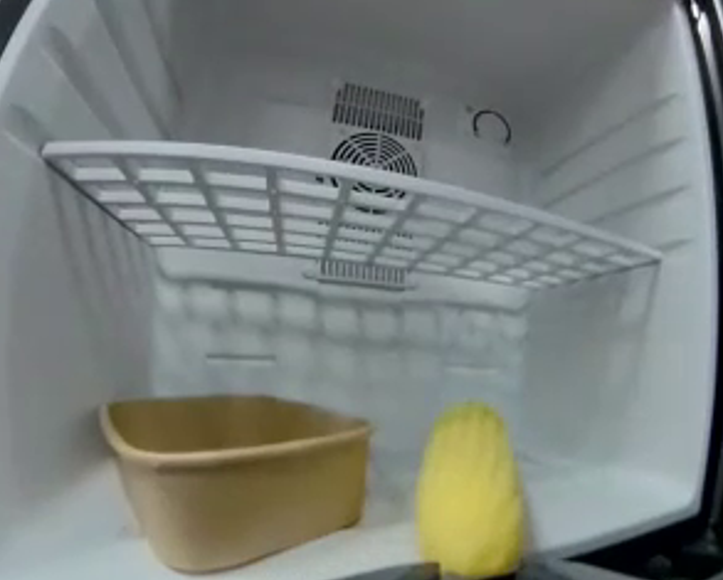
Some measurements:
Less than 0.26 m between the lens and the spot at pixel column 368, row 413? (Y/N) Answer: N
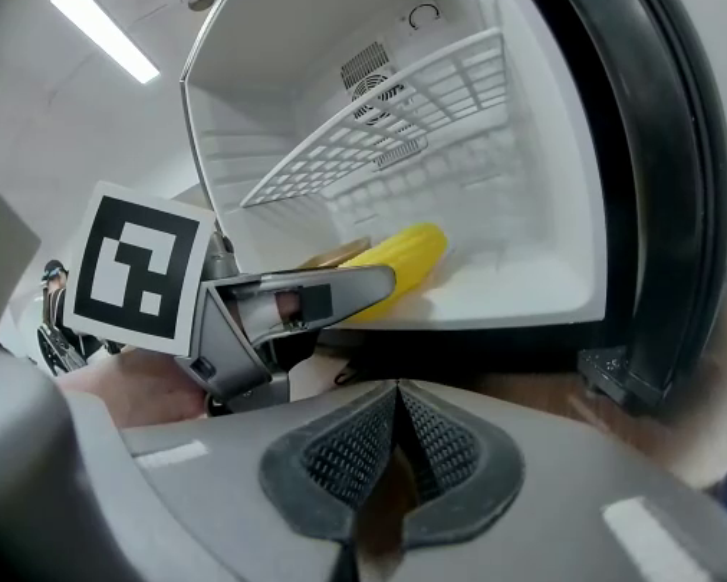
Less than 0.07 m between the lens and the spot at pixel column 411, row 84? (Y/N) Answer: N
